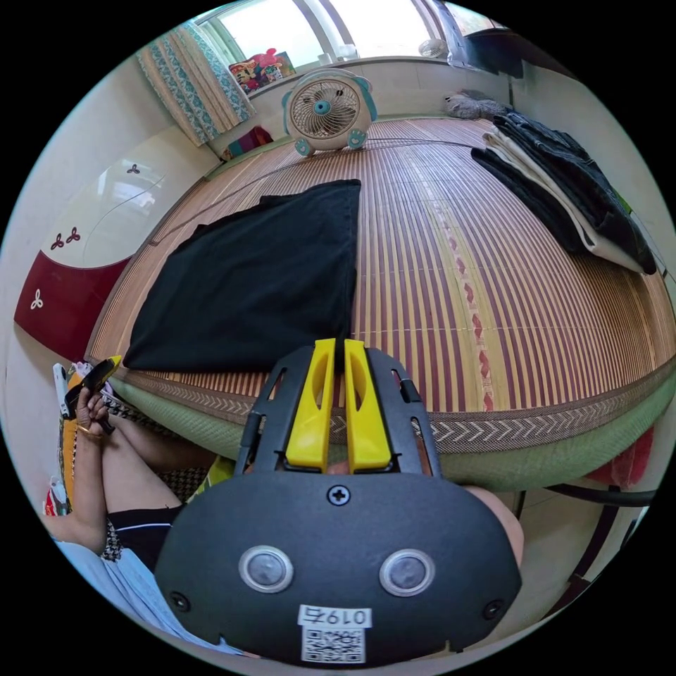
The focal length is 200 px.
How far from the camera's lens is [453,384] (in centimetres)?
24.0

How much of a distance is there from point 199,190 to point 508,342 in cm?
274.0

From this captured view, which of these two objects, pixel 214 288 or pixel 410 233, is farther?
pixel 214 288

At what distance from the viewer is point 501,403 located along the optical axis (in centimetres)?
20.6

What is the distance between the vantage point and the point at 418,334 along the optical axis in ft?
0.927

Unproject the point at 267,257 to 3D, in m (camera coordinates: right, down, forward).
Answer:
(-0.178, -0.207, 0.437)

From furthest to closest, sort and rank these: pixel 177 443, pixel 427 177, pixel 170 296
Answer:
pixel 177 443 → pixel 170 296 → pixel 427 177

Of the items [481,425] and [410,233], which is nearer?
[481,425]

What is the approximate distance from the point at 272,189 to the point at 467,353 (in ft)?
2.944

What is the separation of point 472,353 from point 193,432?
0.638 meters

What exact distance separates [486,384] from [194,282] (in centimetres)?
75.8

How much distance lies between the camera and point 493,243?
0.968 ft

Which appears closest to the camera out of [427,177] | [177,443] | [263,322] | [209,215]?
[263,322]

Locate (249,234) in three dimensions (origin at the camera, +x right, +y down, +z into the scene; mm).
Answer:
(-276, -327, 510)

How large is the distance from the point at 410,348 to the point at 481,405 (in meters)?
0.128

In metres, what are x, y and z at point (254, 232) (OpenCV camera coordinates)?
(-0.259, -0.330, 0.506)

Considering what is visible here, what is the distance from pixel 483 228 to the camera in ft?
1.031

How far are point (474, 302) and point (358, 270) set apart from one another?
0.704 feet

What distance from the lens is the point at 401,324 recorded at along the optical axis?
29.7 centimetres

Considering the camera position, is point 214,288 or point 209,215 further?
point 209,215

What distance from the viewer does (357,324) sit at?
0.320 meters

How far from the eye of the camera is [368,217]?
0.418 metres

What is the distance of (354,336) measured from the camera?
0.311m
